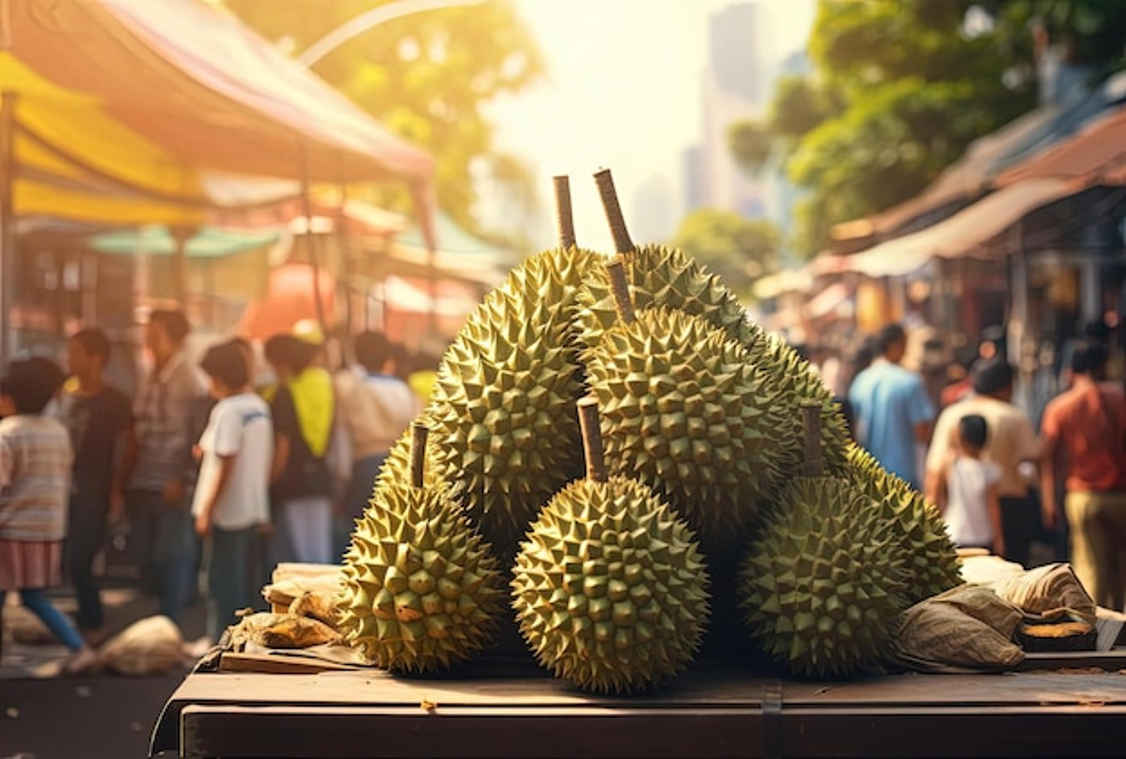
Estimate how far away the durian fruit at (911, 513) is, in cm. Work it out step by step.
Opposite edges: (855, 443), (933, 597)
Physical size ≈ 35.4 cm
Size in the image = sqrt((933 - 855)^2 + (597 - 443)^2) = 173 px
Focal length ≈ 1740 px
Distance from the camera = focal length * physical size / size in the image = 1740 * 35.4 / 173 = 356.0 cm
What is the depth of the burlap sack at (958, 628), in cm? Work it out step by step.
Opposite edges: (894, 651), (1024, 652)
Physical size ≈ 24.4 cm
Size in the image = sqrt((1024 - 894)^2 + (652 - 651)^2) = 130 px
Distance from the camera = focal length * physical size / size in the image = 1740 * 24.4 / 130 = 326.6 cm
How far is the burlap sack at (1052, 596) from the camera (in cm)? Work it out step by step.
Opposite edges: (997, 591), (1090, 597)
Physical size ≈ 19.5 cm
Size in the image = sqrt((1090 - 997)^2 + (597 - 591)^2) = 93 px
Distance from the camera = focal length * physical size / size in the image = 1740 * 19.5 / 93 = 364.8 cm
